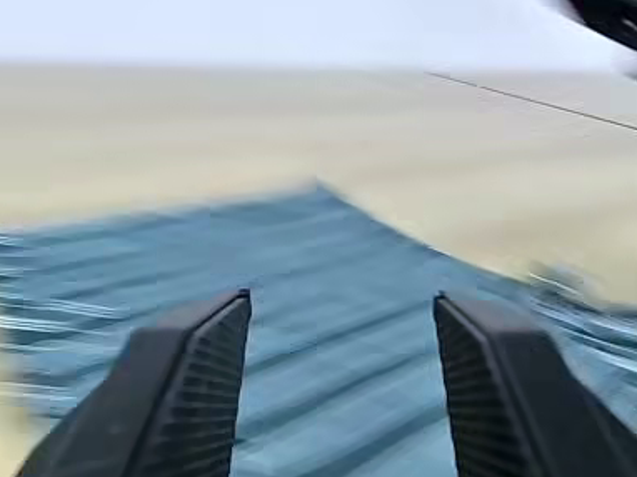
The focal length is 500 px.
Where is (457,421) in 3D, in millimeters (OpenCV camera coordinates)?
(23, 30, 82)

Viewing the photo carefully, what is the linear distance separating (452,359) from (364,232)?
304 mm

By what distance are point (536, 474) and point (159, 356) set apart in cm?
4.9

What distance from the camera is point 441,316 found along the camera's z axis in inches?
3.72

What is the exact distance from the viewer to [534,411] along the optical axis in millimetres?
60

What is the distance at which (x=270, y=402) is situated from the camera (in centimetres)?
23.0

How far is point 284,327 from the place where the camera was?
10.85 inches

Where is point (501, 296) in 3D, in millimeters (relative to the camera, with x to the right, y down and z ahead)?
(119, 38, 325)

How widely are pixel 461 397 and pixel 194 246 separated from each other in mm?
284

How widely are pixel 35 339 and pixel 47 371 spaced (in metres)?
0.02

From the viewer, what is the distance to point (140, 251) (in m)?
0.33

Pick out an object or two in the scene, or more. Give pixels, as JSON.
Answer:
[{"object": "striped cloth", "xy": [334, 372]}]

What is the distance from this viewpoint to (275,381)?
241 mm

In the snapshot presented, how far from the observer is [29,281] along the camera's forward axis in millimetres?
295

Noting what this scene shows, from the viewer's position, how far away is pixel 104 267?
30.8 cm
